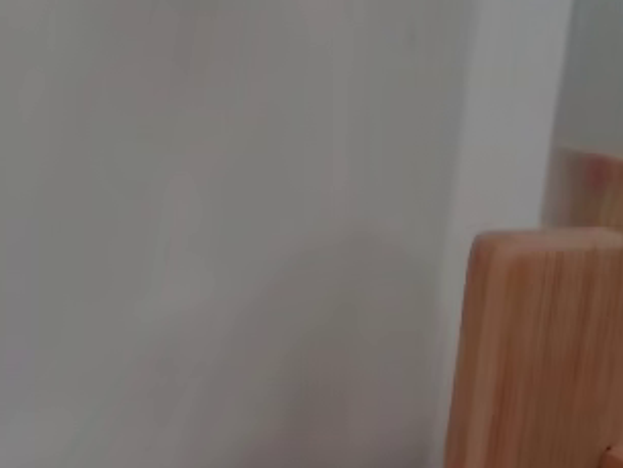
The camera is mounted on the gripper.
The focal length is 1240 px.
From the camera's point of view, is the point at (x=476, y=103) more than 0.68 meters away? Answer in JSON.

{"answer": false}

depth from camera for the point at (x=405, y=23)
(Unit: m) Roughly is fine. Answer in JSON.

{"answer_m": 0.42}

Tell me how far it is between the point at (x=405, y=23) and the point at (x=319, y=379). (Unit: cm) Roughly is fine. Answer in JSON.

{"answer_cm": 13}

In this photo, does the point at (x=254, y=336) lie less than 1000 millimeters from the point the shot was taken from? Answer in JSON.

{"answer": true}

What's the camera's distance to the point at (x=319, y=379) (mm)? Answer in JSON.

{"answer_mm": 439}

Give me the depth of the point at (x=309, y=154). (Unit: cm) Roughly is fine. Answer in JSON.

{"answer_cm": 41}

